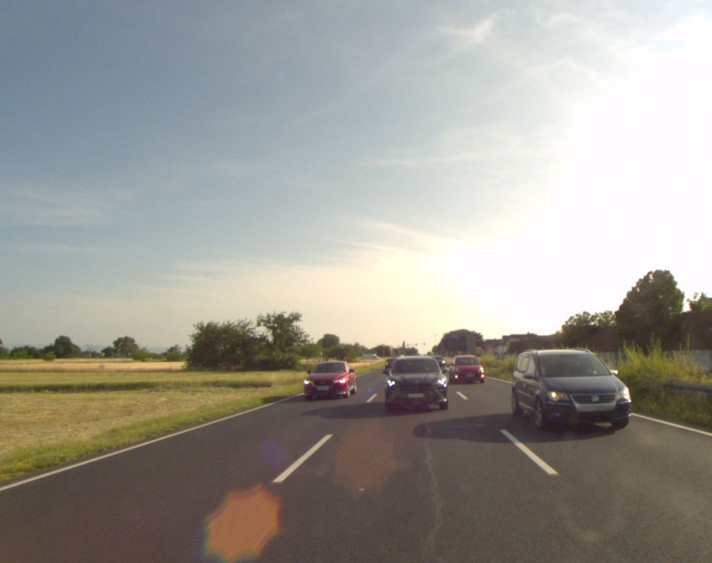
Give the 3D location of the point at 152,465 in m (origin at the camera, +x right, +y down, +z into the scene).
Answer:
(-3.41, 3.14, 8.69)

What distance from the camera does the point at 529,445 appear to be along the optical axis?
27.5 ft

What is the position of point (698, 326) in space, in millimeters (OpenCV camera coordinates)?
(35057, 4426, 48067)

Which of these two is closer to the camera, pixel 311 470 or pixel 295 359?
pixel 311 470

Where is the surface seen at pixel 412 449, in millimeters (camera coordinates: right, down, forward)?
(1035, 3072, 8875)

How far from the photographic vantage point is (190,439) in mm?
11553

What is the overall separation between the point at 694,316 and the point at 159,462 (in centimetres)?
5760

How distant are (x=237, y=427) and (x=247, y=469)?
533 cm

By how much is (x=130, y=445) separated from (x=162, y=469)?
278 centimetres

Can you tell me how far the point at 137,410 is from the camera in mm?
25102

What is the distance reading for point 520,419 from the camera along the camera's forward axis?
37.6ft

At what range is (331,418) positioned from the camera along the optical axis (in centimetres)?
1433

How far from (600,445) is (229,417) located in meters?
11.1

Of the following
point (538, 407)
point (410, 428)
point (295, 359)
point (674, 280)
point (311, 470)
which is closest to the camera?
point (311, 470)

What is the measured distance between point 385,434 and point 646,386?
8177mm

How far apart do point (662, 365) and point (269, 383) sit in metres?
28.3

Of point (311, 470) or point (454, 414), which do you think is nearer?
point (311, 470)

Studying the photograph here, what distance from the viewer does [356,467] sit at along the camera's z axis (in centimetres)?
761

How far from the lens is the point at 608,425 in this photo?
33.7 feet

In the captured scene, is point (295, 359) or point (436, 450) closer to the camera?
point (436, 450)

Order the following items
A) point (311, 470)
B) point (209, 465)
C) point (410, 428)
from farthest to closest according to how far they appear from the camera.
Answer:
point (410, 428) > point (209, 465) > point (311, 470)

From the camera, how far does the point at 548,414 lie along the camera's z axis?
35.3ft

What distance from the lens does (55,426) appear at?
20.2 meters
